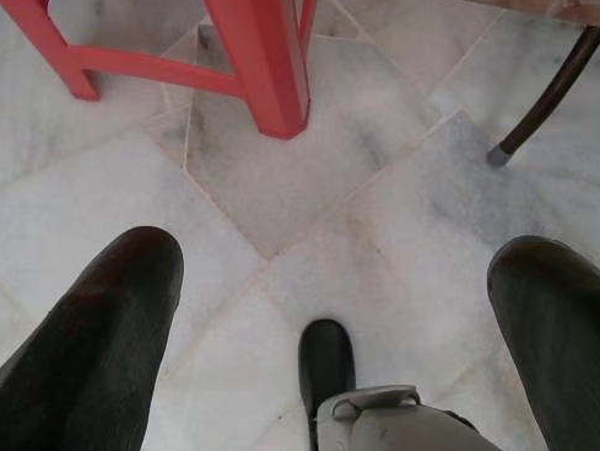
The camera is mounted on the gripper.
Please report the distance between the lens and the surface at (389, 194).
0.665 m
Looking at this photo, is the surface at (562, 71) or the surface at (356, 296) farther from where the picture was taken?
the surface at (356, 296)
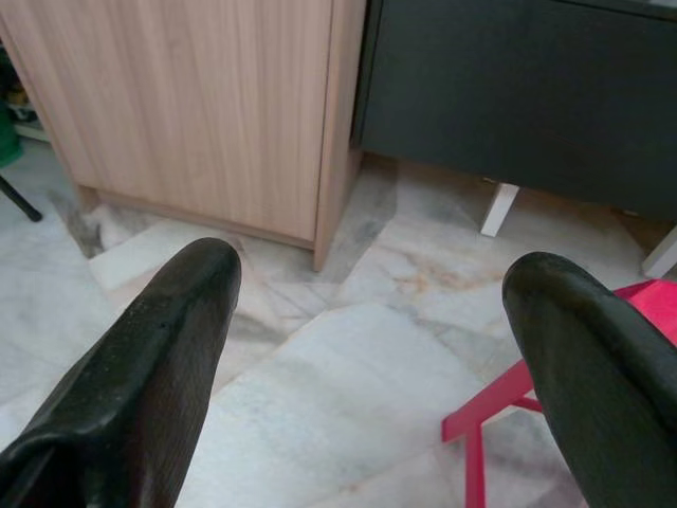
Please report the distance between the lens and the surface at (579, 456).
0.077 m
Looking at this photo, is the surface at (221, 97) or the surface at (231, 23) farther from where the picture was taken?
the surface at (221, 97)
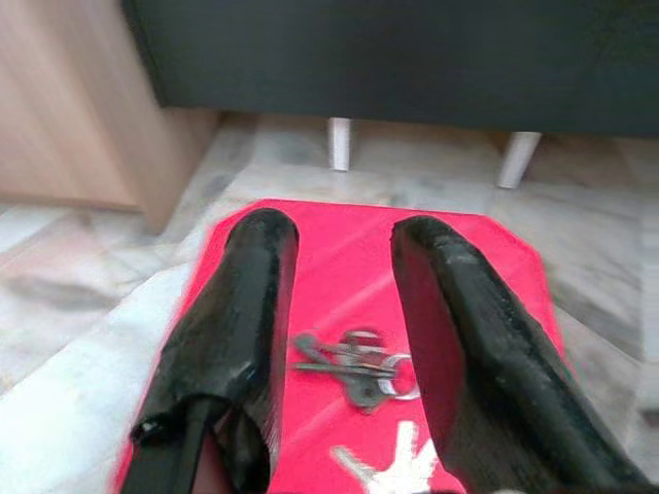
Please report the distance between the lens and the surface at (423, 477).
0.201 m
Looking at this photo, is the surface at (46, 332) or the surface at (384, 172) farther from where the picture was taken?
the surface at (384, 172)
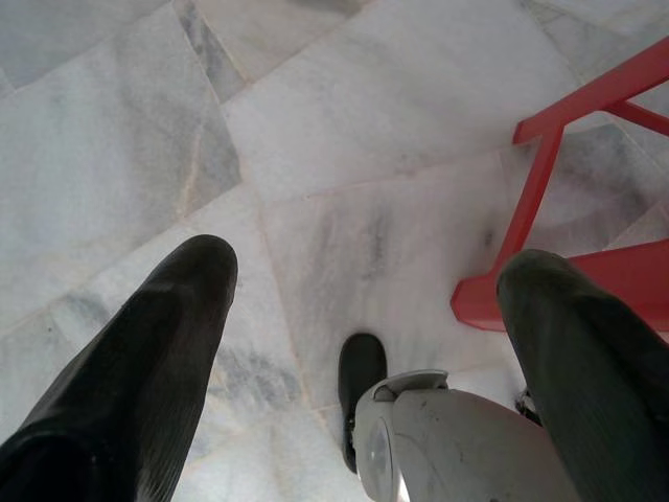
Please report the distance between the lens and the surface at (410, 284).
0.641 m
